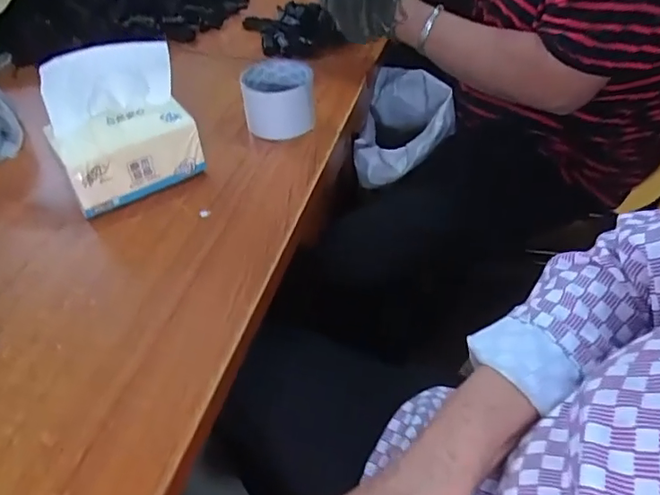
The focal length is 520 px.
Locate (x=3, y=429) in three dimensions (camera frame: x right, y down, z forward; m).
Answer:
(-0.232, 0.129, 0.370)

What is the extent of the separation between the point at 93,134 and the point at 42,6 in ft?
1.530

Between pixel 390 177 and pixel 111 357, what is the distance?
1.667ft

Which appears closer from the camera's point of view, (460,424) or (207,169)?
(460,424)

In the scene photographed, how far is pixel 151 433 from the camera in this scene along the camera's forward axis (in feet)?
1.223

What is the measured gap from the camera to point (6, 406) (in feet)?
1.255

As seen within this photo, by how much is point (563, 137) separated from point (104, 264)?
0.586 metres

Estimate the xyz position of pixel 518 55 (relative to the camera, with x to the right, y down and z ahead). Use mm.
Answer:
(219, -223, 604)

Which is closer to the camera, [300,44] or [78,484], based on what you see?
[78,484]

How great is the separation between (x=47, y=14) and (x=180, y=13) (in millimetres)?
212

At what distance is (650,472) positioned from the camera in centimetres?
21.9

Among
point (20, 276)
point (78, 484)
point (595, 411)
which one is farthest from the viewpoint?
point (20, 276)

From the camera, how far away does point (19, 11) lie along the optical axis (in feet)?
2.596

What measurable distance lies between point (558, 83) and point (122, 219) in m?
0.504

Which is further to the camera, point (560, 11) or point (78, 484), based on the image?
point (560, 11)

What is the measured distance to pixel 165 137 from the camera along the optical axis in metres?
0.521

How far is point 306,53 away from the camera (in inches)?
30.43

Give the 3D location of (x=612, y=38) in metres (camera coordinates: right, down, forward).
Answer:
(0.302, -0.224, 0.558)

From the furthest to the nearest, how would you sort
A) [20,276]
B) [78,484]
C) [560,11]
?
[560,11], [20,276], [78,484]

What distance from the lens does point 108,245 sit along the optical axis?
50.5 cm

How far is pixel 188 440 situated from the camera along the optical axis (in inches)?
14.52

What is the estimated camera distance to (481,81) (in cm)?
66.2

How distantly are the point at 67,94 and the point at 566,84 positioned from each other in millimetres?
534
